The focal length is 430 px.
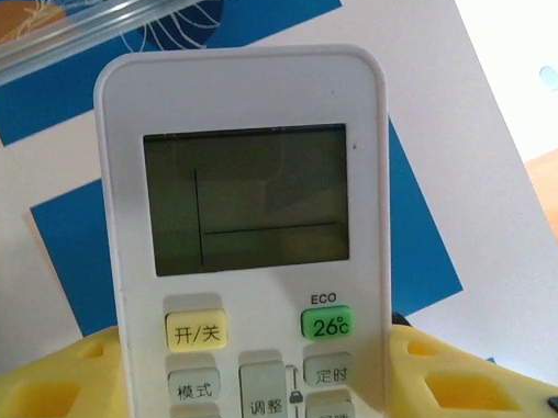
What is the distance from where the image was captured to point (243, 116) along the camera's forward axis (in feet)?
0.253

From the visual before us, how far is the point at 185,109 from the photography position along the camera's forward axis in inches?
2.95

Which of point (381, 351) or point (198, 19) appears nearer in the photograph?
point (381, 351)

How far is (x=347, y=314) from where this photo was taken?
0.281 feet

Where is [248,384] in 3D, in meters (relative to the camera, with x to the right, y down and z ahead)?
(-0.006, 0.034, 0.084)

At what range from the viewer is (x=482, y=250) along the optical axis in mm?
742

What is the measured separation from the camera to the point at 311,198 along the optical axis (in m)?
0.082

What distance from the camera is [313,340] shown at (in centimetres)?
8.6

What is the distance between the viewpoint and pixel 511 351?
74.2 centimetres

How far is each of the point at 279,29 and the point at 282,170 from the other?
0.703m

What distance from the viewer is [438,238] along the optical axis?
71.4 centimetres

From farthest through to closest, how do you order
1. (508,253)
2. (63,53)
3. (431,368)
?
1. (508,253)
2. (63,53)
3. (431,368)

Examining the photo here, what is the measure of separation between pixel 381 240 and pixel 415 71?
72.5 centimetres

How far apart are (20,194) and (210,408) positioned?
0.732 metres

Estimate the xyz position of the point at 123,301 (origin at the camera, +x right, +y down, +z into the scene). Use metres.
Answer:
(-0.029, 0.017, 0.079)

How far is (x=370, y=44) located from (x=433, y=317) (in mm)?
469

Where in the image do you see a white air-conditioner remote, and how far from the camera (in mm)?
[245, 205], 81 mm
